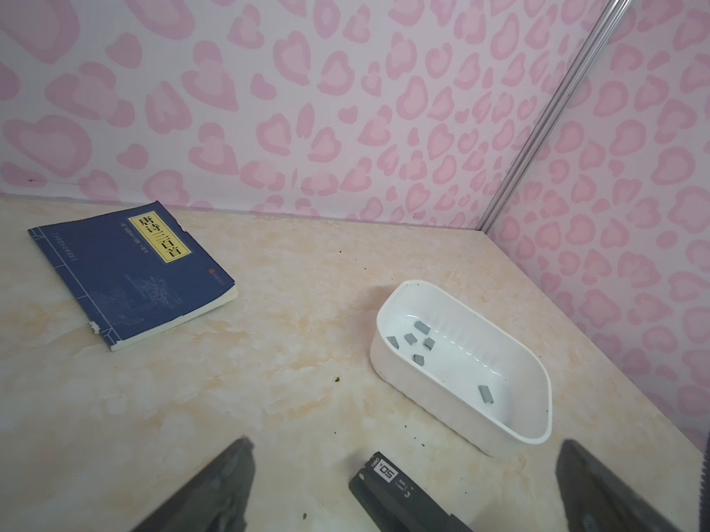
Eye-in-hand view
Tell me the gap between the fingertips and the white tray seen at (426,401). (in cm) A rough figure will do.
31
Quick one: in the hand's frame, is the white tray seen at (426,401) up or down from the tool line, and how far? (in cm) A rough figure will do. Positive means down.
21
